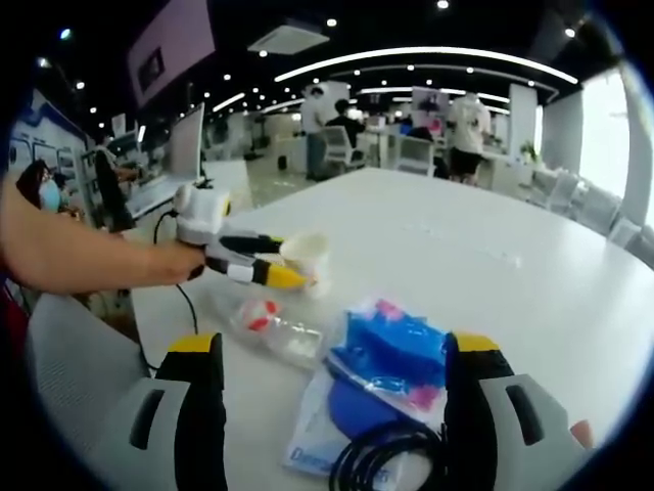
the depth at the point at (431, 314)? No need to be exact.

Its depth is about 28 centimetres.

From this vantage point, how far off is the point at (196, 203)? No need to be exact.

I'd say 22 centimetres.

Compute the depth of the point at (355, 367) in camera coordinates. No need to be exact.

Looks like 20 centimetres.

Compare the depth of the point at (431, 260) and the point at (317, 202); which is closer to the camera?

It's the point at (431, 260).

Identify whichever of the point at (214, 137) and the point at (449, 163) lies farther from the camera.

I'd go with the point at (214, 137).

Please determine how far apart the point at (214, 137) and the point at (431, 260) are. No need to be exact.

About 577 centimetres.

